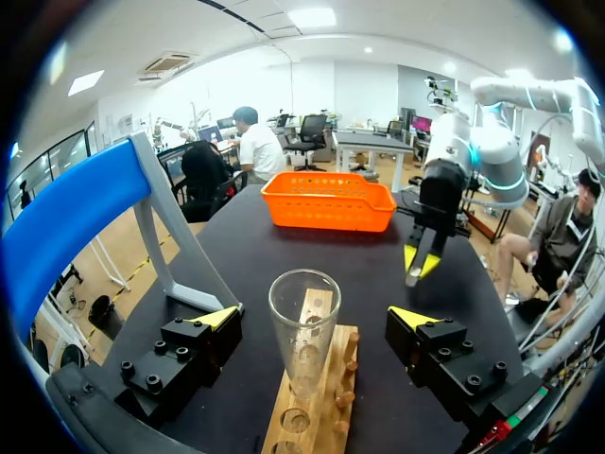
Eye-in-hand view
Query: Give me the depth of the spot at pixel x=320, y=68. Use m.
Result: I'd estimate 3.605 metres.
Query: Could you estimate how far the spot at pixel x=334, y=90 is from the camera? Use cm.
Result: 390.7 centimetres from the camera.
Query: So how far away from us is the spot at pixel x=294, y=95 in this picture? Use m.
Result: It's about 4.072 metres away.
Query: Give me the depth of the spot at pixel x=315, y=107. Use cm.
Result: Depth: 419.1 centimetres.
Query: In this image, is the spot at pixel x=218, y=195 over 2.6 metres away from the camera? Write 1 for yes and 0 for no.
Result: 0
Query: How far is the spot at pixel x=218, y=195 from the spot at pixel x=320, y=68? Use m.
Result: Roughly 4.638 metres in a straight line.
